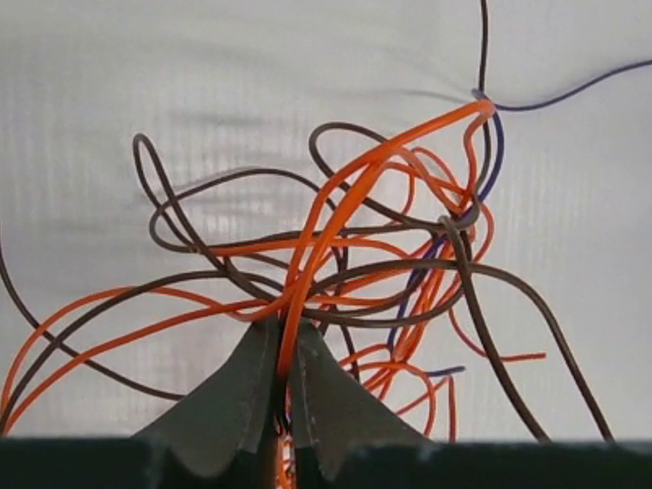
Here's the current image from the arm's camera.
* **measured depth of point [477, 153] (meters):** 0.262
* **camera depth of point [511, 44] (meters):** 0.262
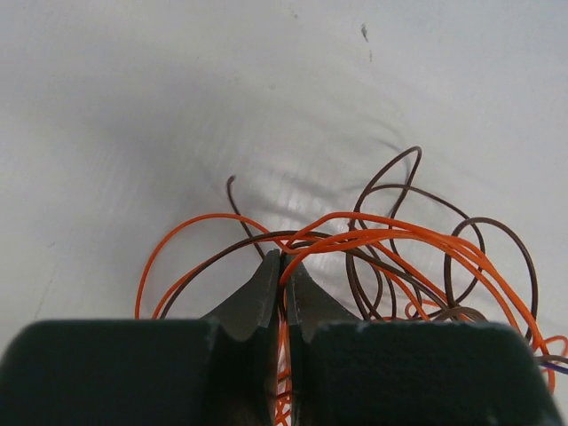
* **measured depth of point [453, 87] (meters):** 0.167
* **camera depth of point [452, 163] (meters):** 0.171
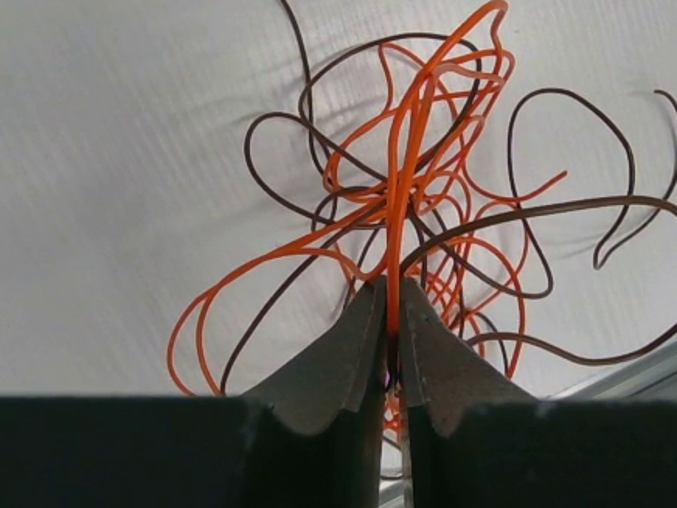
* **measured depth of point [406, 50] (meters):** 0.244
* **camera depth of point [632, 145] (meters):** 0.275
